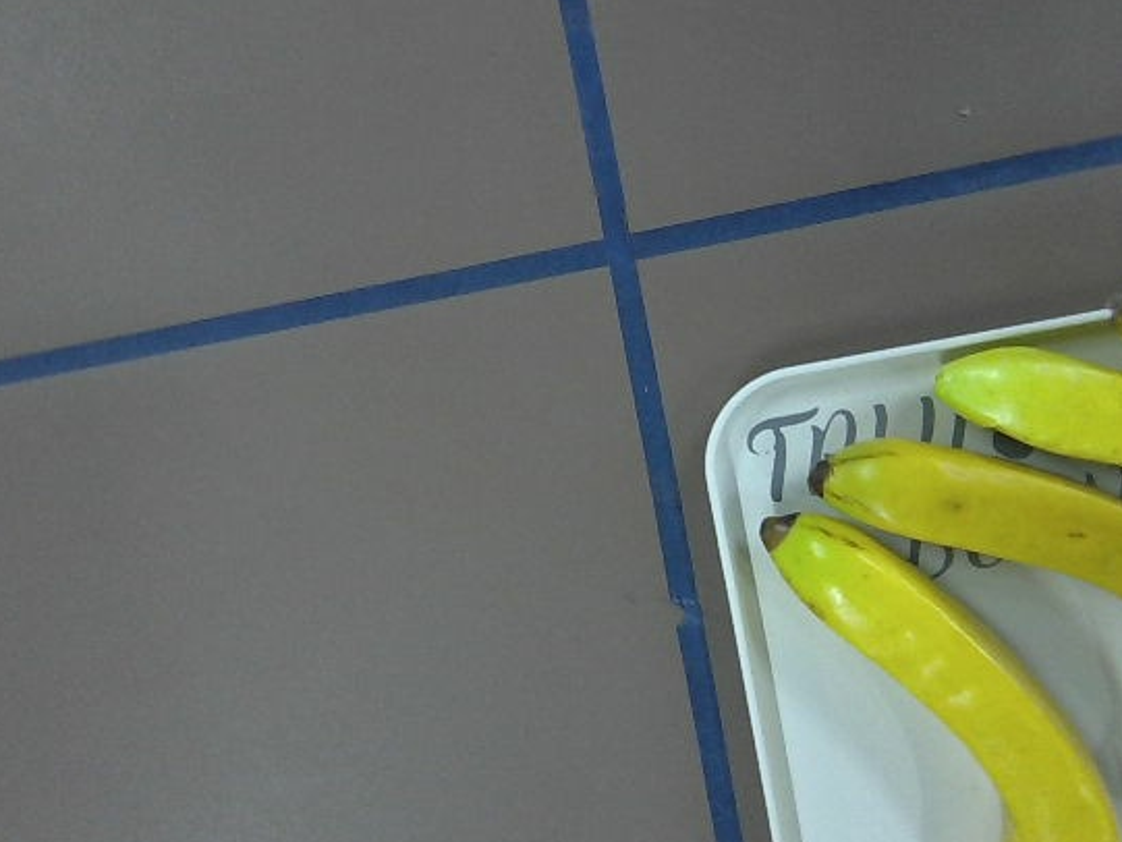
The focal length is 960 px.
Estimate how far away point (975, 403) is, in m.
0.32
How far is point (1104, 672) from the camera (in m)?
0.34
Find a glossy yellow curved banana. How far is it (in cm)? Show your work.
Pixel: (1075, 407)
Endpoints: (1070, 454), (1092, 363)
Apparent span = sqrt((1092 - 1070)**2 + (454 - 363)**2) = 94 px
Real span ~ 3.0 cm
Depth = focal length * real span / apparent span = 960 * 3.0 / 94 = 30.6 cm
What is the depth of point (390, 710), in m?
0.36
